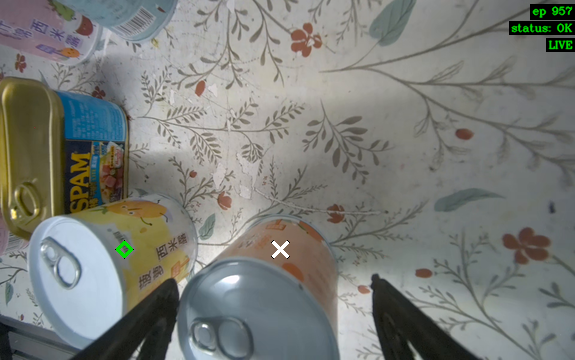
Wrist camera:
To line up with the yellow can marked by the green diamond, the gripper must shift left.
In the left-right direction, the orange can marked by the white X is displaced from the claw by 3 mm to the right.
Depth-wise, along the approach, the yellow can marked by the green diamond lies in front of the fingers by 24 mm.
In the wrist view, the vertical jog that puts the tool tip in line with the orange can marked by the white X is 16 mm up.
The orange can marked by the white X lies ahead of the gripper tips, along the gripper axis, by 9 mm.
